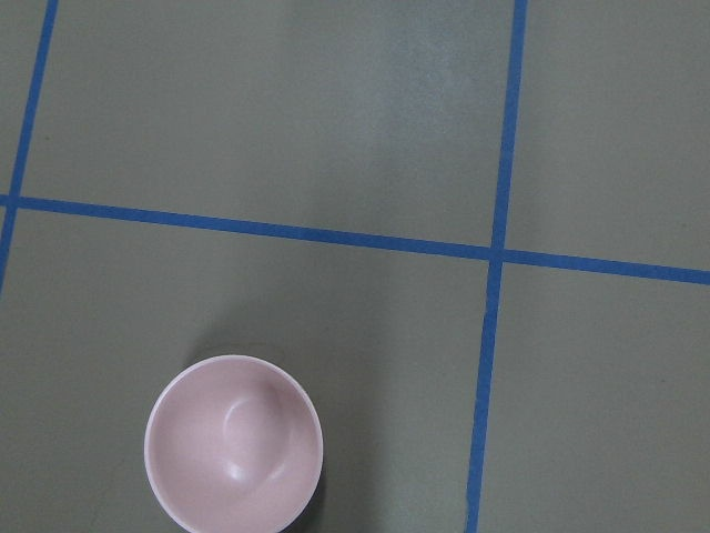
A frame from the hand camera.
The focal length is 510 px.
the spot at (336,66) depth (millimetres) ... 415
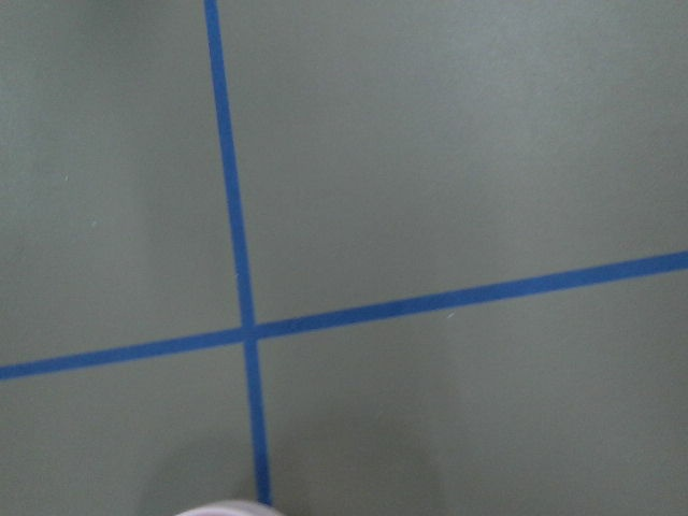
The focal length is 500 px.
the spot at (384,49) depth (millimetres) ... 328
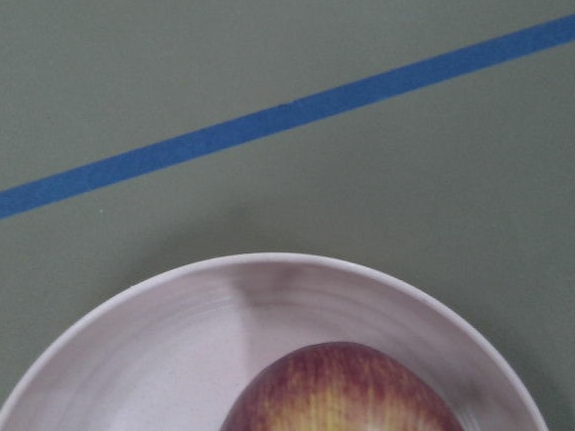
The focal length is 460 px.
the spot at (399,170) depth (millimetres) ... 178
